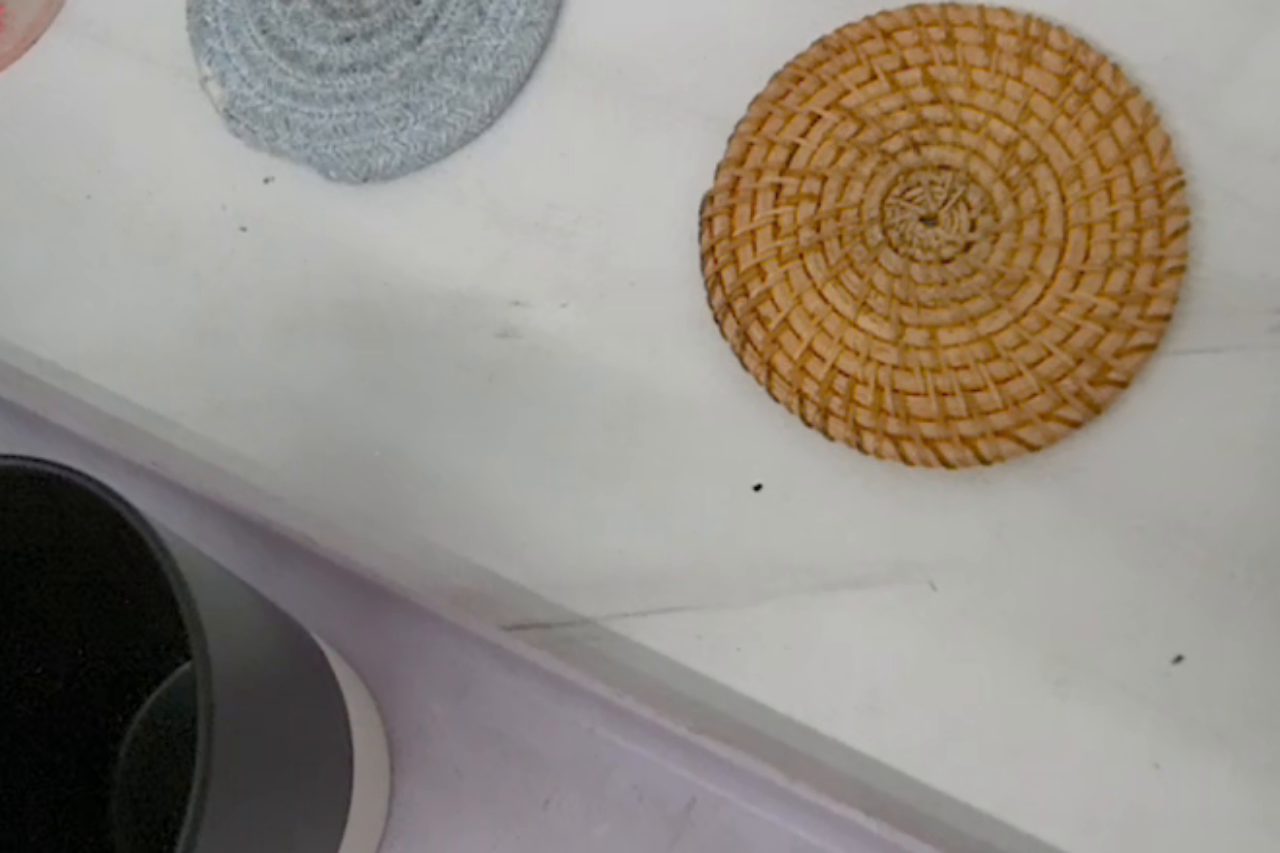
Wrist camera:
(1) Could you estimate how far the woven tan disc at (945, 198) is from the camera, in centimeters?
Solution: 29.9 cm
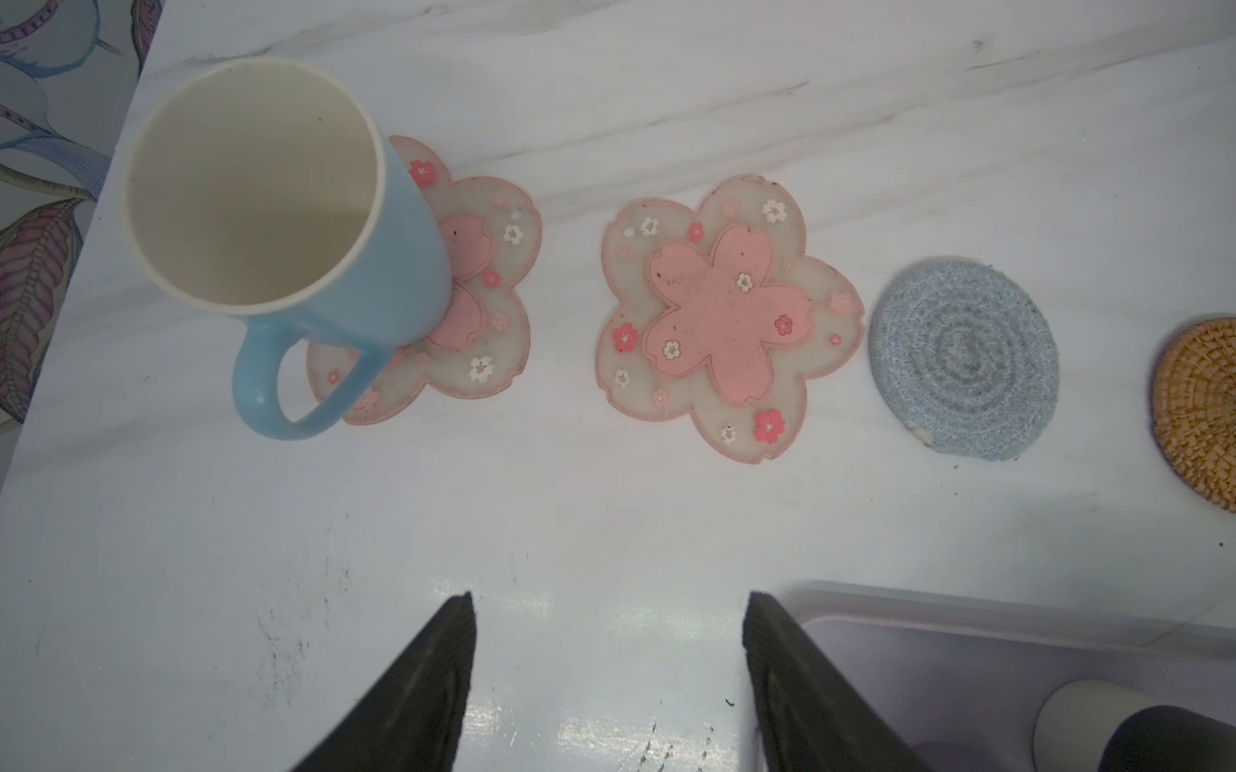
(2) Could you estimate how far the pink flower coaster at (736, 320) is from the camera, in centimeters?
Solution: 24.6 cm
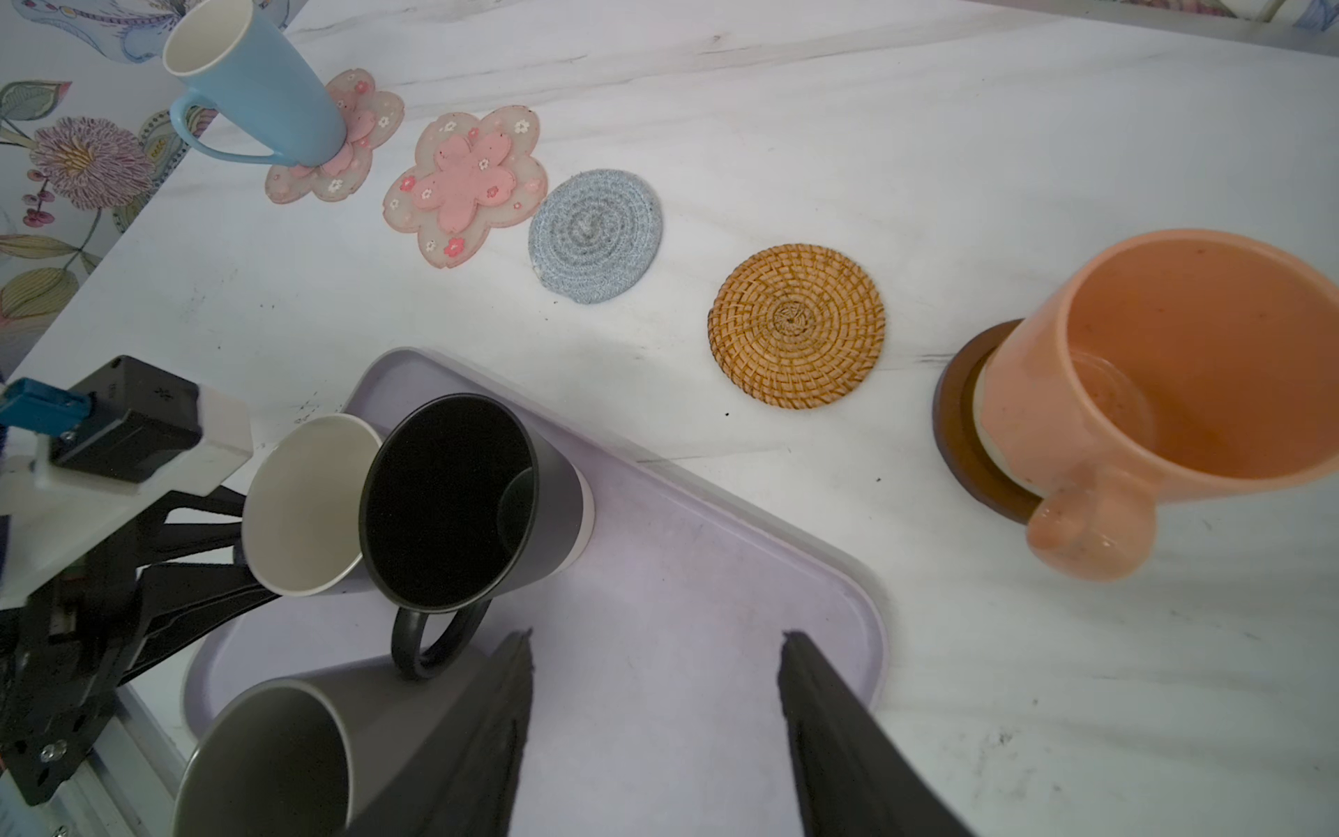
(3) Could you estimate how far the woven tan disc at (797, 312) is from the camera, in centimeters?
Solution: 30.2 cm
